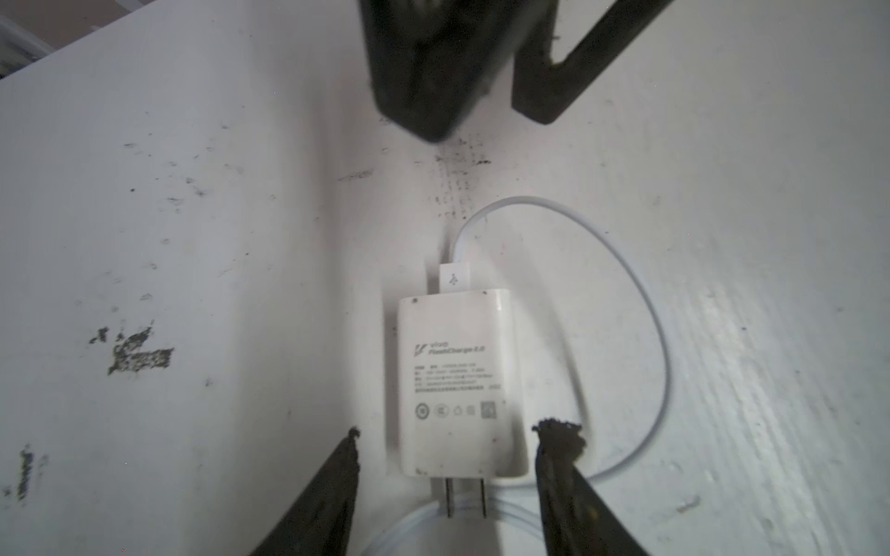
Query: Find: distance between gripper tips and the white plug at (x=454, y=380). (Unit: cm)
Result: 2.3 cm
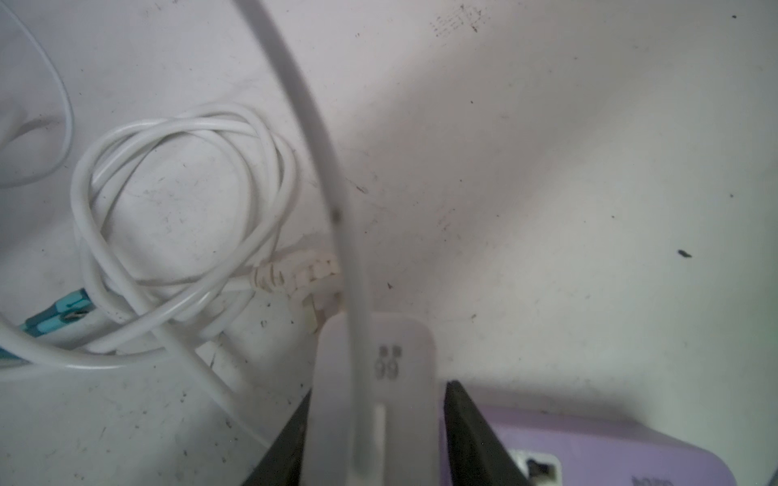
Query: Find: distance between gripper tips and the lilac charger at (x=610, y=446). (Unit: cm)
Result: 8.7 cm
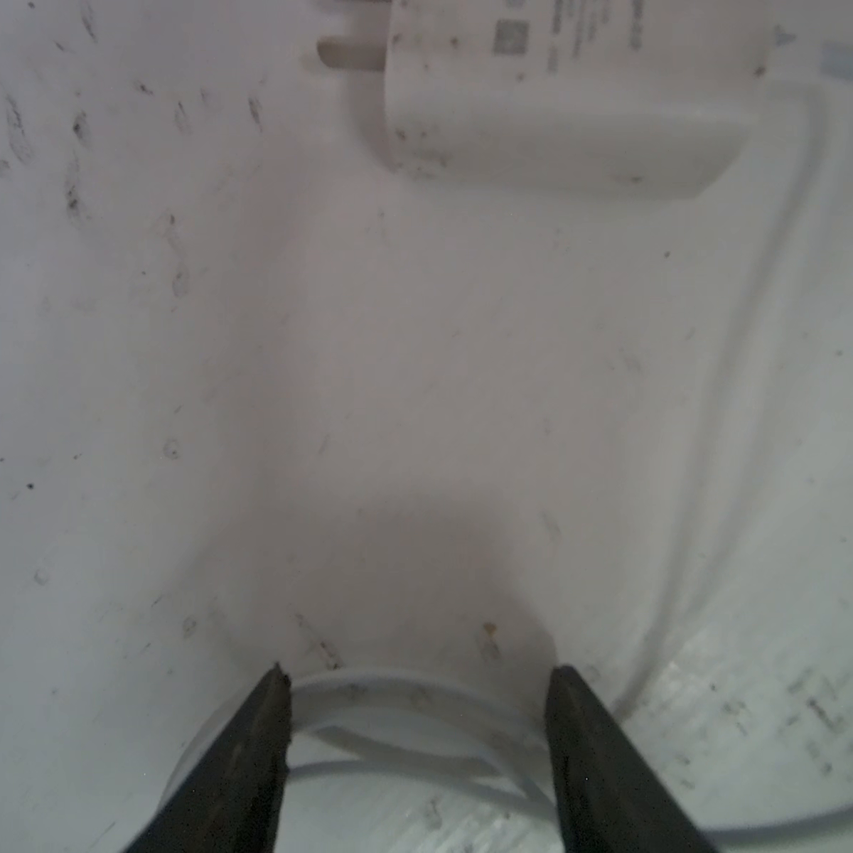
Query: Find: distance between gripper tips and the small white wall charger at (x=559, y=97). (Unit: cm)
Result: 10.4 cm
